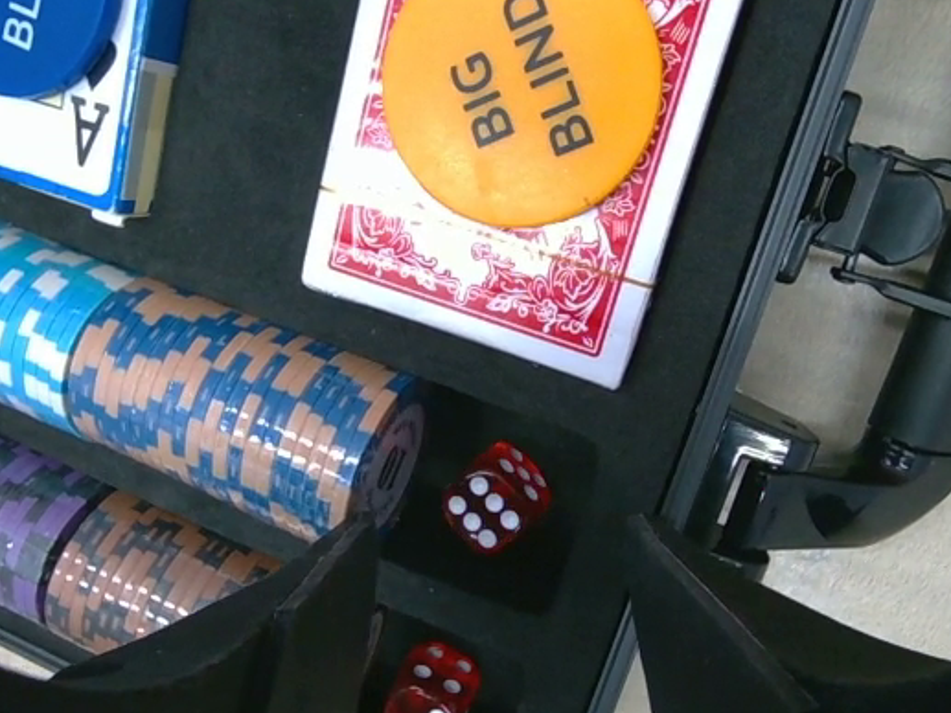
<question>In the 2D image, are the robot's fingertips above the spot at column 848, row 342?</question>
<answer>no</answer>
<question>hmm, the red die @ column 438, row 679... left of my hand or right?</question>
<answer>left</answer>
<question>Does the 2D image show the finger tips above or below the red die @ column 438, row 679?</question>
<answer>above</answer>
